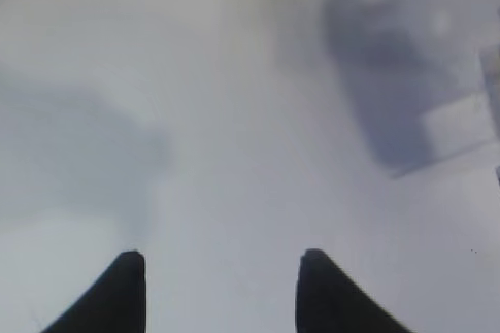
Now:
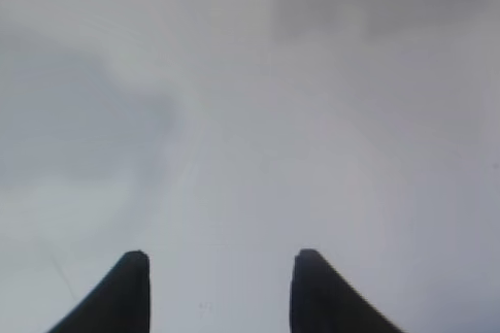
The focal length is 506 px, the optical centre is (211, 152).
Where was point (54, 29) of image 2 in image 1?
[60, 115]
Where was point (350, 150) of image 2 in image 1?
[334, 232]
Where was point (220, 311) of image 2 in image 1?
out of view
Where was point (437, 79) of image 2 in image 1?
[414, 168]
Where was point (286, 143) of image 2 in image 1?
[274, 225]
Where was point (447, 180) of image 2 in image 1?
[427, 264]
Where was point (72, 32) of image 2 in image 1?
[77, 118]
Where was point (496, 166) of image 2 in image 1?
[473, 251]
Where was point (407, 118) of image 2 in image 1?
[388, 203]
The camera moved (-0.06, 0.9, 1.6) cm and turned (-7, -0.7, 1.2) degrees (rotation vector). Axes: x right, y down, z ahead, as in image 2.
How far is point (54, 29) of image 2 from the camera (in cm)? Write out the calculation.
Same point in image 1: (60, 115)
Lens distortion: small
Corrected for the turn = (60, 115) rotated by (7, 0.7, -1.2) degrees = (63, 55)
Disparity in y = 55 - 29 = 26 px
Pixels from centre = 55 - 152 = -97 px
Depth = (focal length * move down - pixels from centre * move ahead) / disparity = (506 * 0.9 - (-97) * 1.6) / 26 = (455.4 - (-155.2)) / 26 = 610.6 / 26 = 23.5 cm
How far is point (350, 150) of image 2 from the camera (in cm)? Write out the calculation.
Same point in image 1: (334, 232)
Lens distortion: small
Corrected for the turn = (334, 232) rotated by (7, 0.7, -1.2) degrees = (340, 167)
Disparity in y = 167 - 150 = 17 px
Pixels from centre = 167 - 152 = 15 px
Depth = (focal length * move down - pixels from centre * move ahead) / disparity = (506 * 0.9 - 15 * 1.6) / 17 = (455.4 - 24) / 17 = 431.4 / 17 = 25.4 cm
